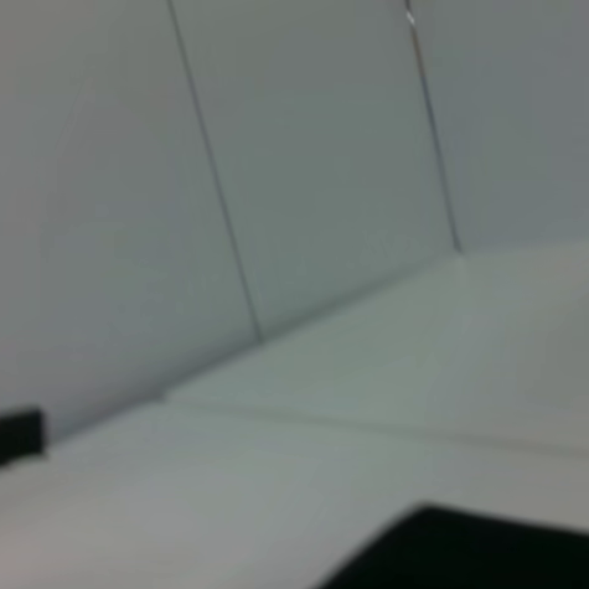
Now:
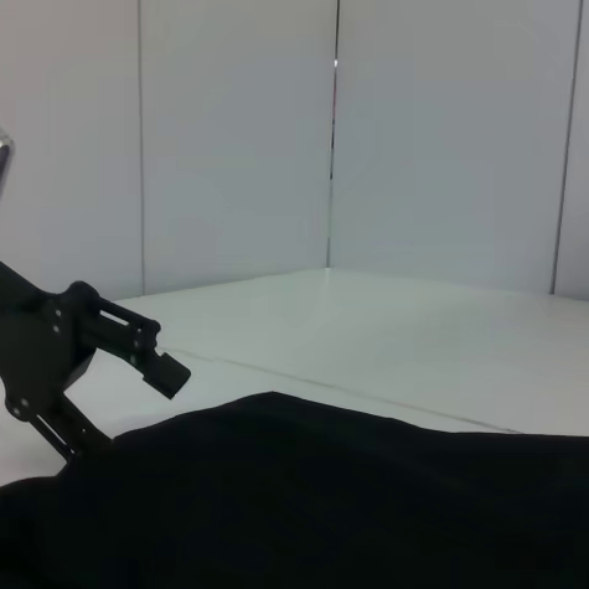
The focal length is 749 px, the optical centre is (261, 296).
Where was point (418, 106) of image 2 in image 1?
[525, 69]
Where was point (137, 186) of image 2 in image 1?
[235, 255]
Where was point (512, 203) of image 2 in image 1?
out of view
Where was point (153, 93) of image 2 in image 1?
[226, 152]
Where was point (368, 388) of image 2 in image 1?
[572, 467]
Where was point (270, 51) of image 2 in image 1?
[340, 64]
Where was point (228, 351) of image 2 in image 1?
[380, 437]
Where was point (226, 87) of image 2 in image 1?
[302, 119]
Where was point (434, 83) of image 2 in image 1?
[537, 39]
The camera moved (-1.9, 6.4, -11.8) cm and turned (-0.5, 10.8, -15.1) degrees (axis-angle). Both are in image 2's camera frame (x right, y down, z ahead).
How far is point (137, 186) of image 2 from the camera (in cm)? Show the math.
Same point in image 1: (235, 255)
Lens distortion: small
Corrected for the turn = (235, 255) rotated by (0.5, -10.8, 15.1) degrees = (106, 223)
Parallax in y = 223 - 186 = 37 px
Pixels from centre = 223 - 296 = -73 px
Depth = (focal length * move down - pixels from centre * move ahead) / parallax = (749 * 6.4 - (-73) * (-11.8)) / 37 = (4793.6 - 861.4) / 37 = 3932.2 / 37 = 106.3 cm
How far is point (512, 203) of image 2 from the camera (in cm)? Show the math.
Same point in image 1: out of view, so can't triangulate
Depth by eye: about 110.7 cm
